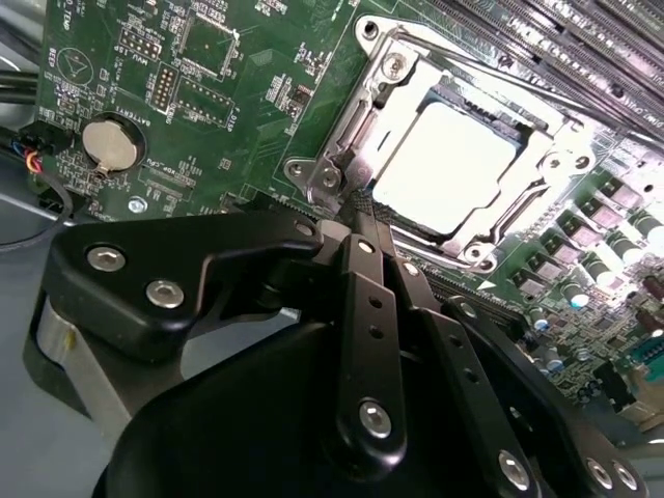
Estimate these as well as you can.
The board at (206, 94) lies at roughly 15 centimetres from the camera.
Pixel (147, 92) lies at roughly 15 centimetres from the camera.
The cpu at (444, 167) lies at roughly 15 centimetres from the camera.
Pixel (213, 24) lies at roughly 13 centimetres from the camera.
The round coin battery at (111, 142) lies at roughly 15 centimetres from the camera.
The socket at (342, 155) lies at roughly 15 centimetres from the camera.
